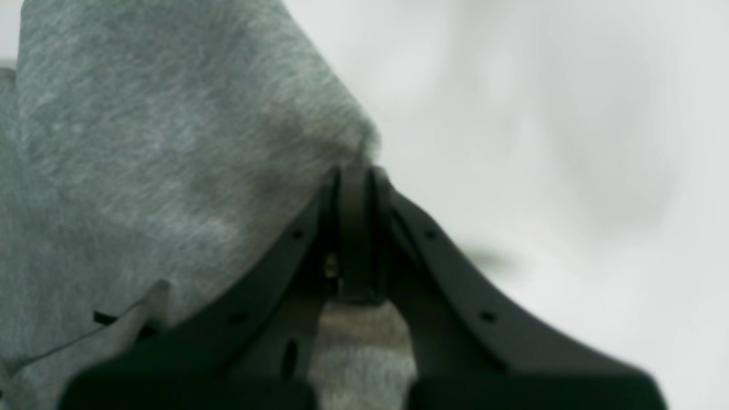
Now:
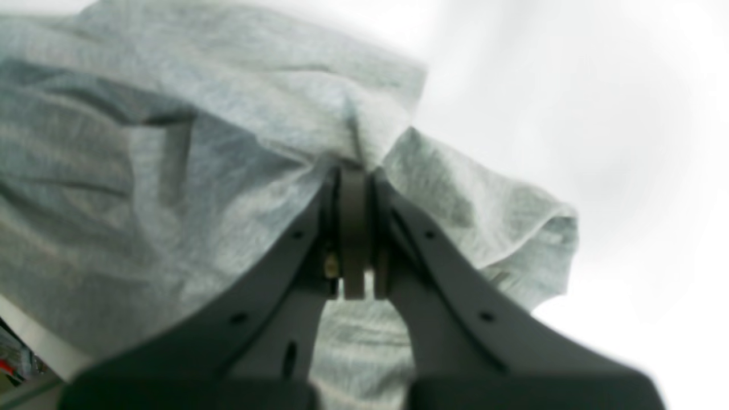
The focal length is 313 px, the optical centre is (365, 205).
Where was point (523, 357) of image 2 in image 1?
on the gripper
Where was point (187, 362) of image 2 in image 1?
on the gripper
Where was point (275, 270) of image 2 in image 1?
on the gripper
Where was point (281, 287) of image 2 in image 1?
on the gripper
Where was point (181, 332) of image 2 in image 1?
on the gripper
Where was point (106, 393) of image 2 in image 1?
on the gripper
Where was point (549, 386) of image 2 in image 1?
on the gripper
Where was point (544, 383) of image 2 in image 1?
on the gripper
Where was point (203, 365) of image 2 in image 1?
on the gripper
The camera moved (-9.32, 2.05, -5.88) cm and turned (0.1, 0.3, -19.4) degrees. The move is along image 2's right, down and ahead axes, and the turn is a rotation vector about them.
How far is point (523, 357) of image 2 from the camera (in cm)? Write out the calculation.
Match in image 1: it moves with the camera, so can't triangulate
Estimated depth ≈ 4.9 cm
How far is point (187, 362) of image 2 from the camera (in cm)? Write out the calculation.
Match in image 1: it moves with the camera, so can't triangulate
Estimated depth ≈ 4.8 cm
